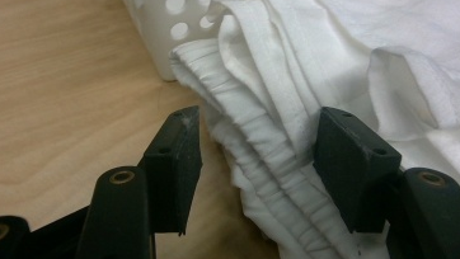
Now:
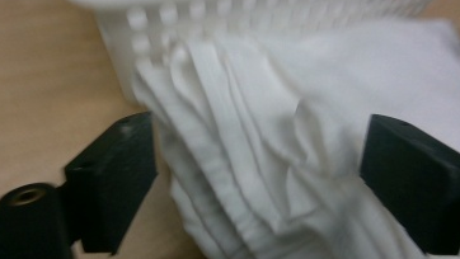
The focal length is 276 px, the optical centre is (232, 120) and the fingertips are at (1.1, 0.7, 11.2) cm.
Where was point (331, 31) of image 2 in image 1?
out of view
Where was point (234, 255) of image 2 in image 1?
[302, 236]
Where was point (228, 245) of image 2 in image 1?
[296, 228]
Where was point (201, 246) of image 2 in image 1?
[266, 230]
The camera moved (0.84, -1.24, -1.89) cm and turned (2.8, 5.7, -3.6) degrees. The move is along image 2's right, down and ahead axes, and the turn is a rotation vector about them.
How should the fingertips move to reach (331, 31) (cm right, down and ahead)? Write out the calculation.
Same point in image 1: out of view, so can't triangulate
Depth by eye ≈ 19.4 cm
Right of the camera = (x - centre x) * depth / focal length = (331 - 232) * 19.4 / 276 = 7.0 cm
Down from the camera = (y - centre y) * depth / focal length = (31 - 120) * 19.4 / 276 = -6.3 cm
From the fingertips = (right, down, depth) - fingertips = (7.0, -6.3, 19.4) - (1.1, 0.7, 11.2) = (5.9, -7.0, 8.2) cm
Would the fingertips close on that exact spot? no
